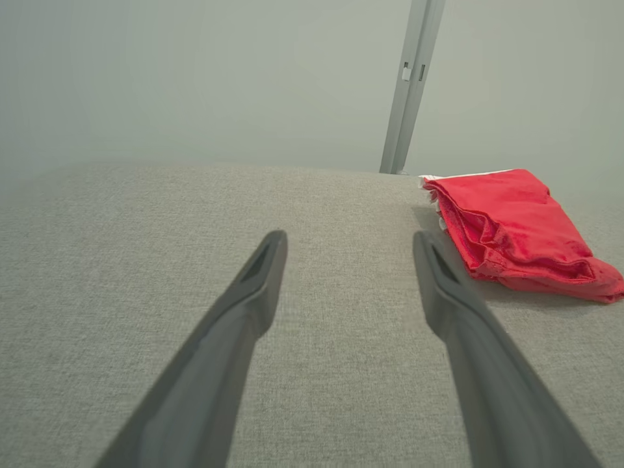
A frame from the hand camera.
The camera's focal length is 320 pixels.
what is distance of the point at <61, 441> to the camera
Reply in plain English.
The point at <61, 441> has a depth from the camera of 0.172 meters.
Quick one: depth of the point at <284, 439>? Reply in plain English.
The point at <284, 439> appears at a camera distance of 0.179 meters.
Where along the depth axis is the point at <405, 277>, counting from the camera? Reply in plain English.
Seen from the camera, the point at <405, 277> lies at a depth of 0.277 meters.
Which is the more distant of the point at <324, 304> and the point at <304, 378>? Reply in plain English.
When the point at <324, 304> and the point at <304, 378> are compared by camera distance, the farther is the point at <324, 304>.
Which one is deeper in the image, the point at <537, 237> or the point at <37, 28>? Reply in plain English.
Depth comparison of the point at <37, 28> and the point at <537, 237>: the farther is the point at <37, 28>.
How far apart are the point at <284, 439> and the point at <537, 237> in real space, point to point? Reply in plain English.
The 3D distance between the point at <284, 439> and the point at <537, 237> comes to 0.243 meters.
